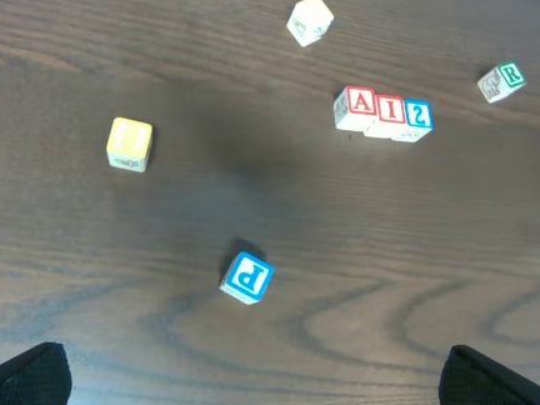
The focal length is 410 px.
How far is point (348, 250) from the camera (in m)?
0.370
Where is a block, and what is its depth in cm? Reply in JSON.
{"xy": [246, 279], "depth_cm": 30.8}
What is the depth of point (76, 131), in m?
0.337
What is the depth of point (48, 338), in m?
0.293
